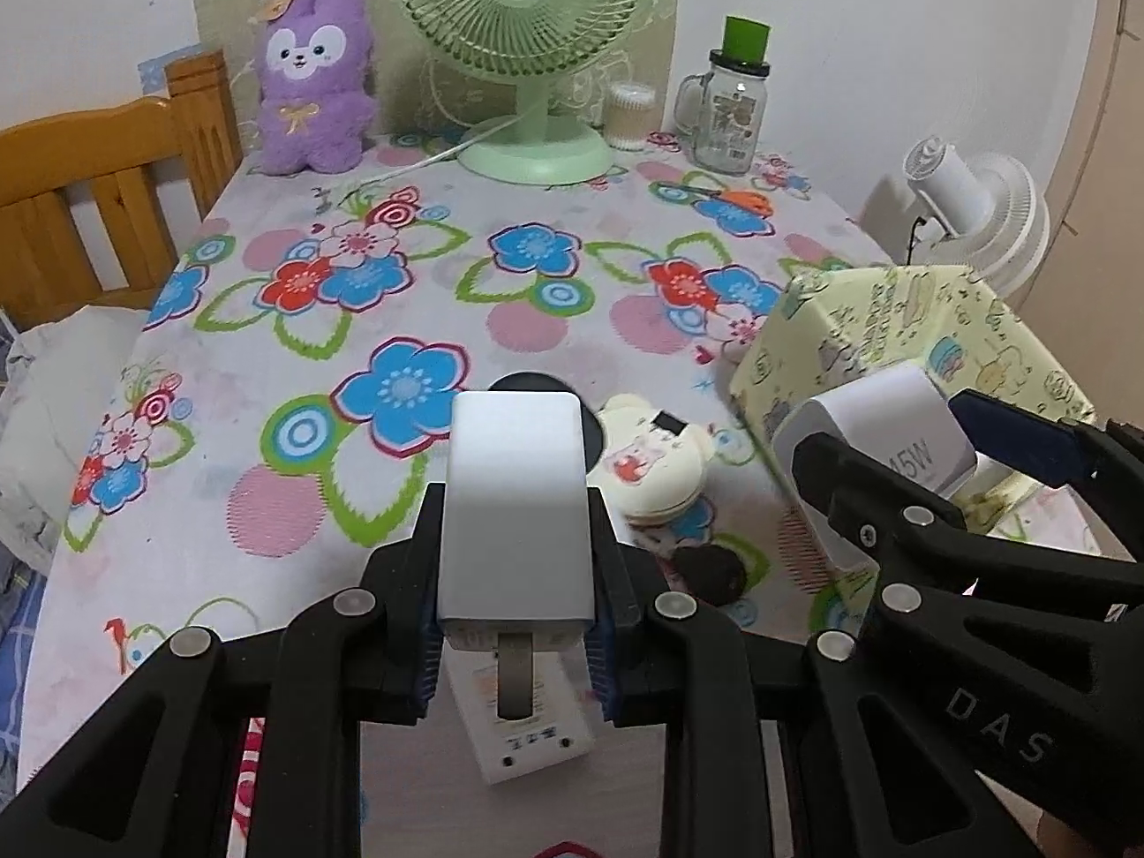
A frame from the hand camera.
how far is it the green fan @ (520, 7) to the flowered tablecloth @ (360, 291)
~26.1 cm
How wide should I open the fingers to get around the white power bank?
I'd put it at 2.5 cm.
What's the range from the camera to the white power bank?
Roughly 9.2 cm.
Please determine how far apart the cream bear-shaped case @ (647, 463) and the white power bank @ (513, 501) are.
It's about 19.9 cm.
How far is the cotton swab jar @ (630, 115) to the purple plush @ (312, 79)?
Roughly 36.0 cm.
